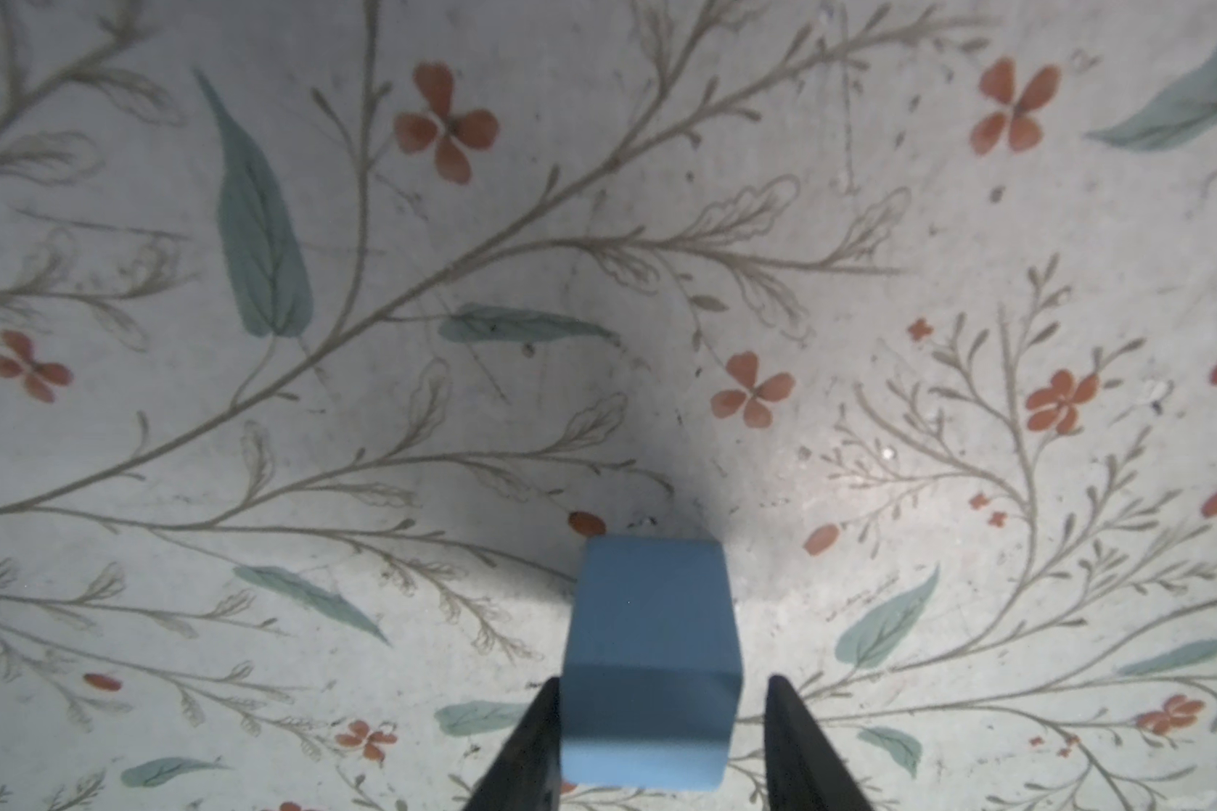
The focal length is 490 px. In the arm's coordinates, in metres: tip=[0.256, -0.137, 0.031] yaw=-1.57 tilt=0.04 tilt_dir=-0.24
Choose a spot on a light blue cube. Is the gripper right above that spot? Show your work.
Light blue cube: at (650, 664)
Where the gripper would land: (660, 709)
Offset right in the picture: about -0.001 m
Offset up in the picture: about 0.020 m
Picture right, in the arm's axes = (cos(yaw), sin(yaw)) = (cos(-1.57), sin(-1.57)) = (0.001, -1.000)
Picture up, in the arm's axes = (-sin(yaw), cos(yaw)) = (1.000, 0.001)
Move = offset right * picture right + offset up * picture up = -0.001 * (0.001, -1.000) + 0.020 * (1.000, 0.001) = (0.020, 0.001) m
New position = tip + move = (0.256, -0.137) + (0.020, 0.001) = (0.276, -0.136) m
Length of the move = sqrt(0.020^2 + 0.001^2) = 0.02002 m
Lined up (within 0.02 m)? 0.02002 >= 0.02, so no
